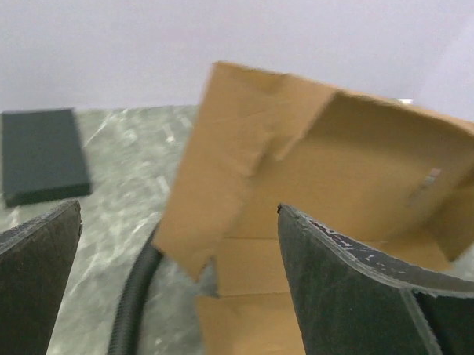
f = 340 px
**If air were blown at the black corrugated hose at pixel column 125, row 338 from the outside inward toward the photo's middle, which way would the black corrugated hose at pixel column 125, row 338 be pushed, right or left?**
right

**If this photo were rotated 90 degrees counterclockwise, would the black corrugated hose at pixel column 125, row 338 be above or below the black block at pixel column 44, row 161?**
above

